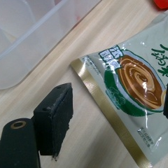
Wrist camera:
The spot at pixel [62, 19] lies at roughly 14.9 centimeters from the camera.
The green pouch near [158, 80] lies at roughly 14.3 centimeters from the camera.
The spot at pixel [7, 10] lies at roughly 20.3 centimeters from the camera.
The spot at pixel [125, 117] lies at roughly 13.5 centimeters from the camera.
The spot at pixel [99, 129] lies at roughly 13.9 centimeters from the camera.
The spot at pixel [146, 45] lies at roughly 16.4 centimeters from the camera.
